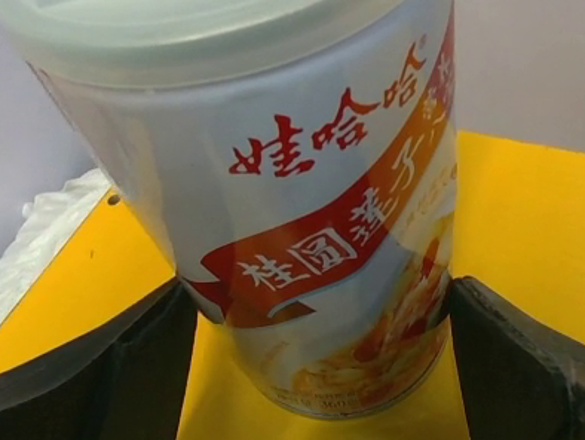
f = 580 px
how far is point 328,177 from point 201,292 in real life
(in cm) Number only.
4

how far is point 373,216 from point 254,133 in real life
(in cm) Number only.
3

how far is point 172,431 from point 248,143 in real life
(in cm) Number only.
8

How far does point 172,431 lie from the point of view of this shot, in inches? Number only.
5

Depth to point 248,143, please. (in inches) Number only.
3

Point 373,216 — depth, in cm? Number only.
9

